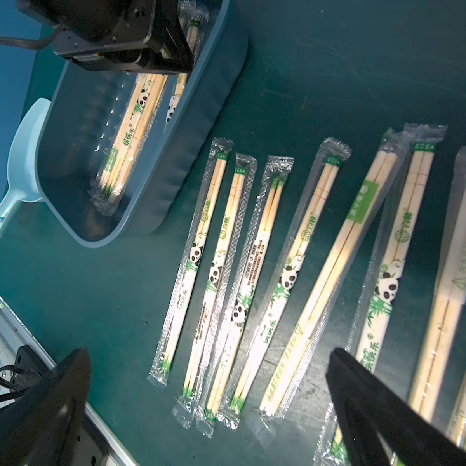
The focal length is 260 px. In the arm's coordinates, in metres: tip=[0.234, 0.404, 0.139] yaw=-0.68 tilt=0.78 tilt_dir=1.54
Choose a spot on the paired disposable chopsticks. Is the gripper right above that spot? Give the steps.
Paired disposable chopsticks: pixel (288, 278)
Where the gripper would land: (287, 314)
Offset right in the image ≈ 0.003 m
Offset up in the image ≈ 0.027 m
Image right, in the arm's axes = (cos(yaw), sin(yaw)) = (cos(-0.68), sin(-0.68)) = (0.778, -0.629)
Image up, in the arm's axes = (-sin(yaw), cos(yaw)) = (0.629, 0.778)
Move = offset right · image right + offset up · image up = 0.003 · (0.778, -0.629) + 0.027 · (0.629, 0.778) = (0.019, 0.019) m
Target = tip + move = (0.234, 0.404) + (0.019, 0.019) = (0.253, 0.423) m
Length of the move = √(0.019² + 0.019²) = 0.027 m
Lined up (within 0.02 m)? 0.027 ≥ 0.02, so no
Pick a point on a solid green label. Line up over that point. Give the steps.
Solid green label: pixel (364, 201)
Where the gripper would land: (287, 314)
Offset right in the image ≈ 0.056 m
Offset up in the image ≈ 0.077 m
Image right, in the arm's axes = (cos(yaw), sin(yaw)) = (cos(-0.68), sin(-0.68)) = (0.778, -0.629)
Image up, in the arm's axes = (-sin(yaw), cos(yaw)) = (0.629, 0.778)
Move = offset right · image right + offset up · image up = 0.056 · (0.778, -0.629) + 0.077 · (0.629, 0.778) = (0.092, 0.025) m
Target = tip + move = (0.234, 0.404) + (0.092, 0.025) = (0.326, 0.429) m
Length of the move = √(0.092² + 0.025²) = 0.095 m
Already lined up (within 0.02 m)? 0.095 ≥ 0.02, so no
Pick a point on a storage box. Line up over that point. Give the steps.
Storage box: pixel (188, 159)
Where the gripper would land: (287, 314)
Offset right in the image ≈ -0.077 m
Offset up in the image ≈ 0.124 m
Image right, in the arm's axes = (cos(yaw), sin(yaw)) = (cos(-0.68), sin(-0.68)) = (0.778, -0.629)
Image up, in the arm's axes = (-sin(yaw), cos(yaw)) = (0.629, 0.778)
Move = offset right · image right + offset up · image up = -0.077 · (0.778, -0.629) + 0.124 · (0.629, 0.778) = (0.018, 0.145) m
Target = tip + move = (0.234, 0.404) + (0.018, 0.145) = (0.252, 0.549) m
Length of the move = √(0.018² + 0.145²) = 0.146 m
Already lined up (within 0.02 m)? 0.146 ≥ 0.02, so no
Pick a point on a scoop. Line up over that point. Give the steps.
Scoop: pixel (24, 161)
Where the gripper would land: (287, 314)
Offset right in the image ≈ -0.384 m
Offset up in the image ≈ 0.177 m
Image right, in the arm's axes = (cos(yaw), sin(yaw)) = (cos(-0.68), sin(-0.68)) = (0.778, -0.629)
Image up, in the arm's axes = (-sin(yaw), cos(yaw)) = (0.629, 0.778)
Move = offset right · image right + offset up · image up = -0.384 · (0.778, -0.629) + 0.177 · (0.629, 0.778) = (-0.187, 0.379) m
Target = tip + move = (0.234, 0.404) + (-0.187, 0.379) = (0.047, 0.783) m
Length of the move = √((-0.187)² + 0.379²) = 0.423 m
Already lined up (within 0.02 m)? 0.423 ≥ 0.02, so no
